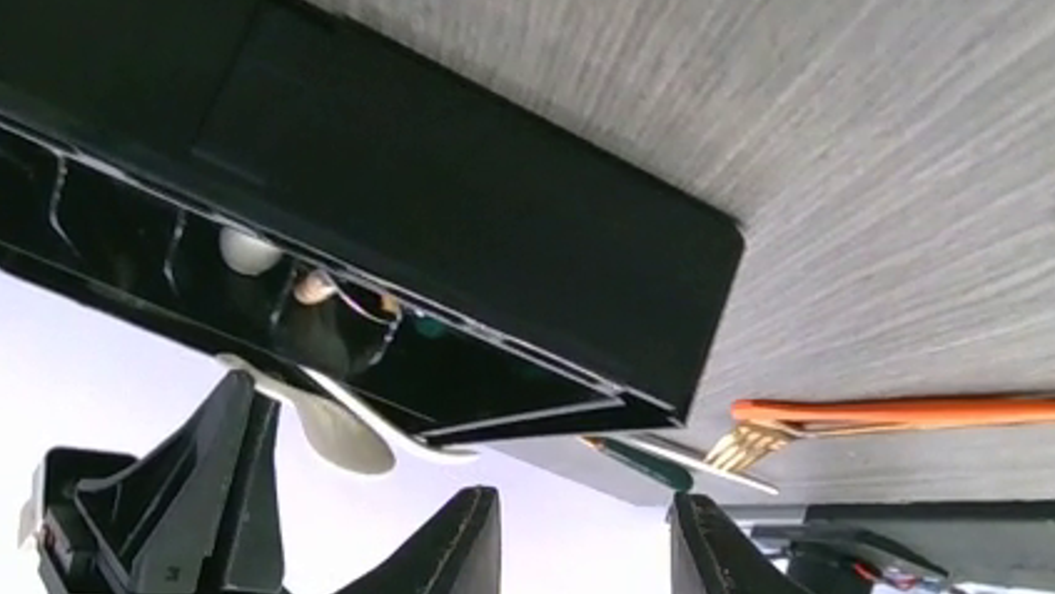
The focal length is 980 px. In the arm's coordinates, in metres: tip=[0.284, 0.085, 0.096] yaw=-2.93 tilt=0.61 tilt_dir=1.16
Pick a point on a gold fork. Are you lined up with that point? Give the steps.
Gold fork: at (764, 423)
Going straight down, the gripper lands at: (771, 44)
Error right in the image ≈ 0.046 m
Error up in the image ≈ -0.262 m
Image right, in the arm's axes = (cos(yaw), sin(yaw)) = (cos(-2.93), sin(-2.93)) = (-0.978, -0.210)
Image up, in the arm's axes = (-sin(yaw), cos(yaw)) = (0.210, -0.978)
Move = error right × image right + error up × image up = 0.046 × (-0.978, -0.210) + (-0.262) × (0.210, -0.978) = (-0.100, 0.247) m
New position = tip + move = (0.284, 0.085) + (-0.100, 0.247) = (0.184, 0.332) m
Distance to move = √((-0.100)² + 0.247²) = 0.266 m
Lined up (within 0.02 m)? 0.266 ≥ 0.02, so no
